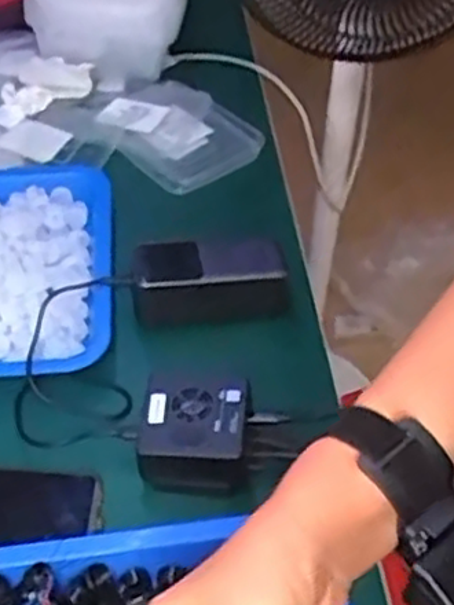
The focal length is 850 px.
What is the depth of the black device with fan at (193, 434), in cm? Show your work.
Opposite edges: (191, 373), (191, 493)
True span: about 8.9 cm
Span in pixels = 493 - 373 = 120 px
Depth = focal length * true span / span in pixels = 850 * 8.9 / 120 = 63.0 cm
